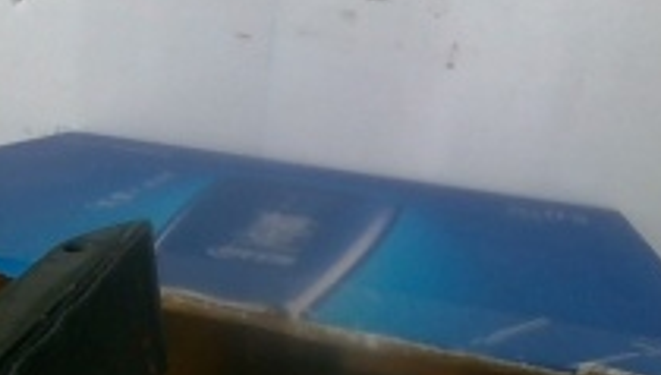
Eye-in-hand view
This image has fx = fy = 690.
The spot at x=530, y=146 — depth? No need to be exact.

approximately 29 centimeters

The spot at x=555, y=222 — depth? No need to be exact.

approximately 25 centimeters

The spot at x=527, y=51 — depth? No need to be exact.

approximately 28 centimeters

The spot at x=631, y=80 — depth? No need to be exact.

approximately 27 centimeters

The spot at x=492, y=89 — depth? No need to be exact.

approximately 28 centimeters

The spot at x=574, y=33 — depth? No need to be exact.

approximately 27 centimeters

